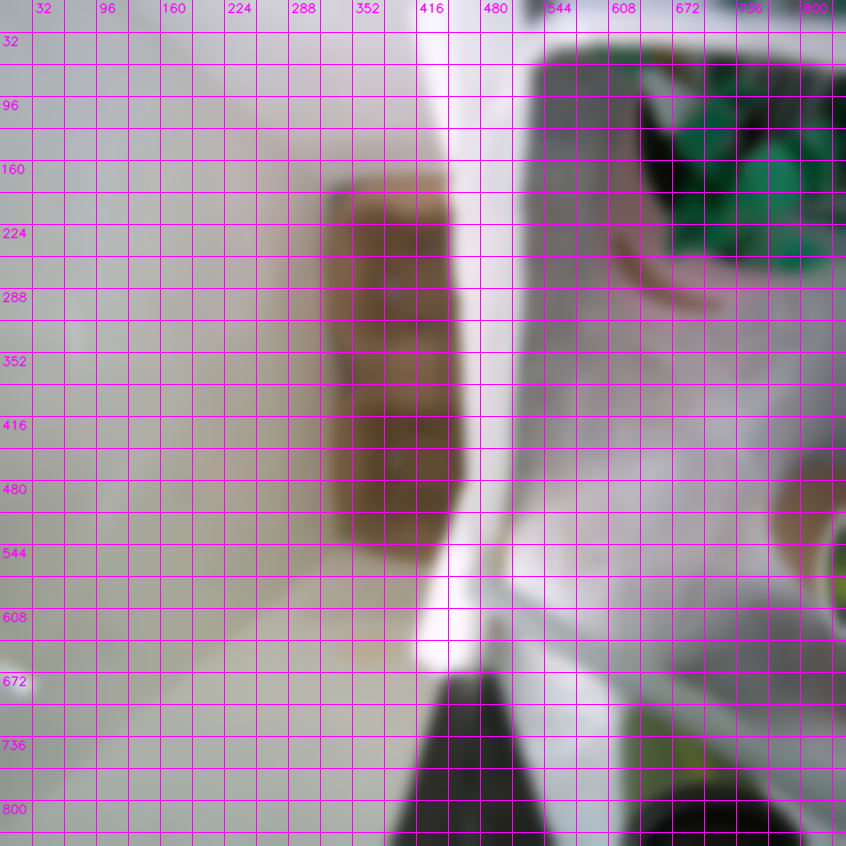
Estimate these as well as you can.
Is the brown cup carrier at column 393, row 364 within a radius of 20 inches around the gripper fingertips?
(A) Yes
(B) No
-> A
